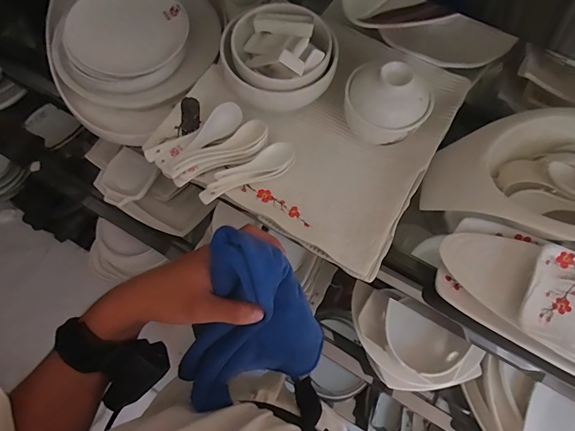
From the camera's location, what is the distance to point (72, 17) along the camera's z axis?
0.559 m

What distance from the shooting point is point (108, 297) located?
0.324 metres

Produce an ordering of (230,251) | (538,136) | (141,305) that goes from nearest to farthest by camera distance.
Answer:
(230,251) → (141,305) → (538,136)

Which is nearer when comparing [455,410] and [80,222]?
[455,410]

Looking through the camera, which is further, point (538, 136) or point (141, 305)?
point (538, 136)

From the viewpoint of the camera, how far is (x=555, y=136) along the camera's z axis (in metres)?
0.486

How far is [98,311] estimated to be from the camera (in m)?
0.320

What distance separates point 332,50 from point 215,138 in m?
0.188

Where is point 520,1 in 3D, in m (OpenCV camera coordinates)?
(0.324, -0.298, 0.536)

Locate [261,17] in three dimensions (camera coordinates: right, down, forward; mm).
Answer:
(-33, -252, 486)

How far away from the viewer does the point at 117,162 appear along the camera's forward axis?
807mm

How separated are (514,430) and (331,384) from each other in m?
0.477

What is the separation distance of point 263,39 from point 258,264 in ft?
1.101

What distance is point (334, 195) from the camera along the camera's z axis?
493mm

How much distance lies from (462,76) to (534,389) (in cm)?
56.3

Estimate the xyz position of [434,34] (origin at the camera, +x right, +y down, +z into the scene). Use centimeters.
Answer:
(23.4, -28.6, 60.6)

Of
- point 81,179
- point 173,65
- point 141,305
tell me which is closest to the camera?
point 141,305

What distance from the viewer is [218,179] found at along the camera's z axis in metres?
0.455

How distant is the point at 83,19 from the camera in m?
0.559

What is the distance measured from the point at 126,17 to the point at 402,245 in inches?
22.81

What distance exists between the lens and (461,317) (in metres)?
0.477

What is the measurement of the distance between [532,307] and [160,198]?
2.253ft

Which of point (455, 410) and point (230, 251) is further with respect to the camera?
point (455, 410)
